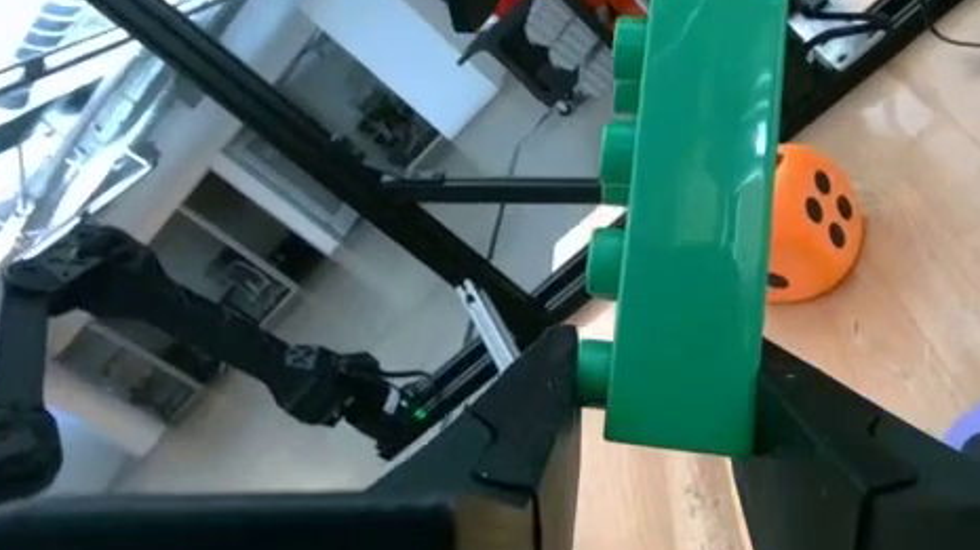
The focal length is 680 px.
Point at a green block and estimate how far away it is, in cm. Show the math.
Location: (698, 57)
Opposite edges: (629, 210), (770, 222)
Size in pixels = √((770 − 629)² + (222 − 210)²) = 142 px
Actual size ≈ 1.8 cm
Distance = focal length × actual size / size in pixels = 680 × 1.8 / 142 = 8.6 cm
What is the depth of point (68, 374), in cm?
445.5
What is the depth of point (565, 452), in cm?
7.7
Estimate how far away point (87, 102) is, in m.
4.253
